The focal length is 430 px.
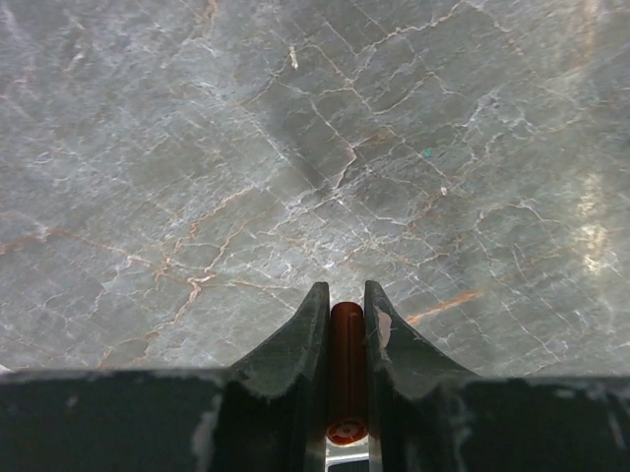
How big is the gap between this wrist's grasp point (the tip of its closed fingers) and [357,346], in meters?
0.03

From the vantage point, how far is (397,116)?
14.0 centimetres

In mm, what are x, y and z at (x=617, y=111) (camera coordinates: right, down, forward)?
(99, -41, 130)

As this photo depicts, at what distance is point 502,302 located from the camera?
0.20 metres

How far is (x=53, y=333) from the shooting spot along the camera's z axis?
0.25 metres

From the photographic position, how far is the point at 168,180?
16.9cm

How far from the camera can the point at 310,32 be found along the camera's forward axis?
0.413 feet

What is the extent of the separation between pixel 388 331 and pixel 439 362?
20 mm

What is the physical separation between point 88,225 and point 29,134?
4.4cm

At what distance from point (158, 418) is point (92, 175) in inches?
6.28

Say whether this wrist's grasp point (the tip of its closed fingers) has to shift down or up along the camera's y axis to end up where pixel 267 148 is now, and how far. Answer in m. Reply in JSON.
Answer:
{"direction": "up", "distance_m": 0.050}

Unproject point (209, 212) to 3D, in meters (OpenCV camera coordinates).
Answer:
(-0.043, -0.009, 0.178)

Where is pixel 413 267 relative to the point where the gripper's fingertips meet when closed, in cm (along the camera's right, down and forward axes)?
(3.3, -0.5, 4.0)

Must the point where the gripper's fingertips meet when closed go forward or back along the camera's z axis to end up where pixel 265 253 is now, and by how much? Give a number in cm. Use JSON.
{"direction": "forward", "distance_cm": 4.3}

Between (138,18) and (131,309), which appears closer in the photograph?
(138,18)

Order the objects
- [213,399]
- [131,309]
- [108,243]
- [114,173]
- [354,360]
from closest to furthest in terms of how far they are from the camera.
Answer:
[213,399] < [354,360] < [114,173] < [108,243] < [131,309]

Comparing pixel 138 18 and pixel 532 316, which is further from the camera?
pixel 532 316

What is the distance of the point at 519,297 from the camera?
0.640ft

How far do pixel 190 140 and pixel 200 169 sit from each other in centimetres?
1.2

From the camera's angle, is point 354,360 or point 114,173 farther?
point 114,173

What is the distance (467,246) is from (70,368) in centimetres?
25.3

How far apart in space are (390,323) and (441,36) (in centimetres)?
8.4

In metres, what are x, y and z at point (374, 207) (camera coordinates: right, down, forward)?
(0.024, -0.011, 0.168)

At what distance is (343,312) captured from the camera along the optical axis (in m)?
0.13

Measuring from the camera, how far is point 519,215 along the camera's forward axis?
6.39 inches

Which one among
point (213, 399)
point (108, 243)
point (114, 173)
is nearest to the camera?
point (213, 399)

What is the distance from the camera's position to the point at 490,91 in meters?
0.13
